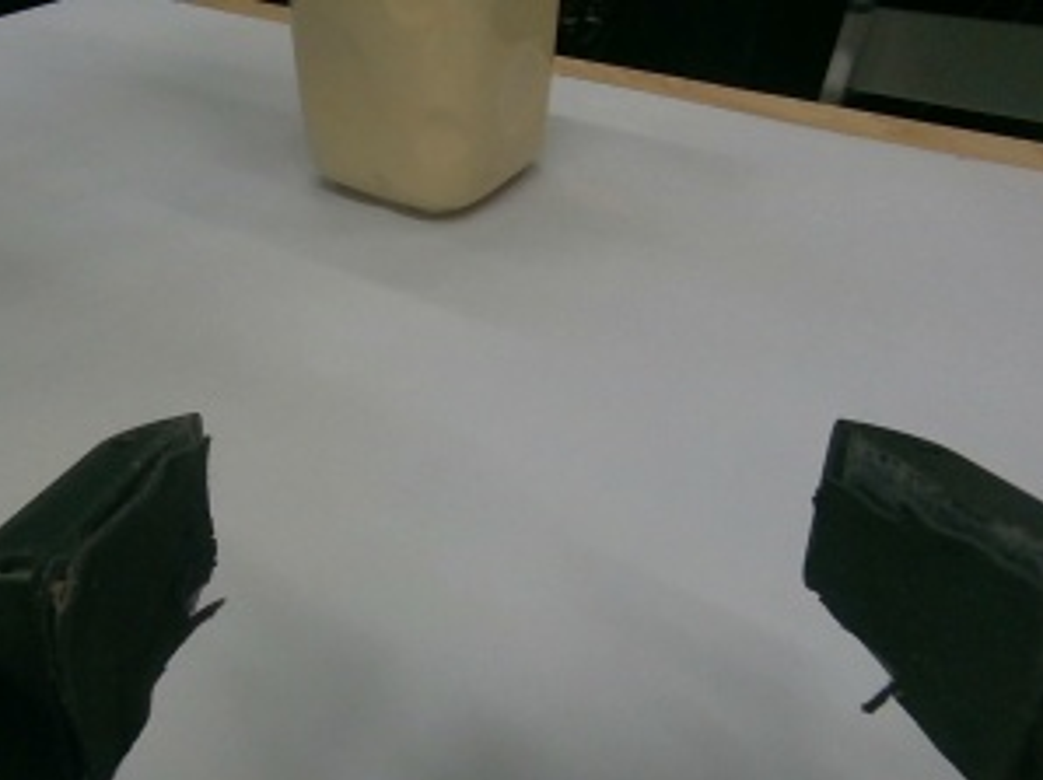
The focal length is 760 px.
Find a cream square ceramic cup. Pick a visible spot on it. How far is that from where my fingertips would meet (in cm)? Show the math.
Where the fingertips would meet: at (492, 463), depth ~ 11.2 cm
Cream square ceramic cup: at (425, 71), depth ~ 25.8 cm
Forward = object depth - fingertip depth = 25.8 - 11.2 = 14.6 cm
Right of the fingertips ~ -1.1 cm
Down from the fingertips ~ -12.5 cm
Total distance = sqrt(forward**2 + right**2 + down**2) = sqrt(14.6**2 + (-1.1)**2 + (-12.5)**2) = 19.3 cm
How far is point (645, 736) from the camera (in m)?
0.145
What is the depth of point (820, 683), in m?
0.152
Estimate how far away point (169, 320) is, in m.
0.253
